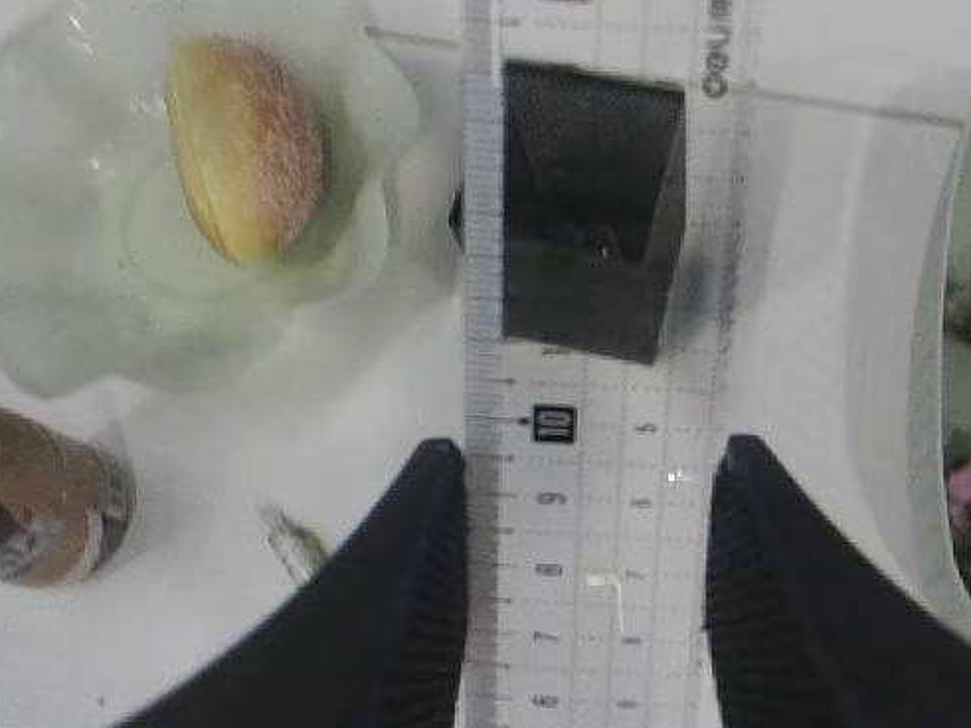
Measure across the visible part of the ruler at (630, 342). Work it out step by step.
Real size ≈ 2.9 cm
Opposite edges: (467, 342), (728, 342)
Size in the image = 728 − 467 = 261 px
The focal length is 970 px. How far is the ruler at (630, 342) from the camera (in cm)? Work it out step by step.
Distance = focal length × real size / size in the image = 970 × 2.9 / 261 = 10.8 cm
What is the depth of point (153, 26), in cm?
48.5
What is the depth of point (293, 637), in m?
0.08
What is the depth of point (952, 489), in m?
0.37
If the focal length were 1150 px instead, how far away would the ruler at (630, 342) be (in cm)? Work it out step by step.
Distance = focal length × real size / size in the image = 1150 × 2.9 / 261 = 12.8 cm
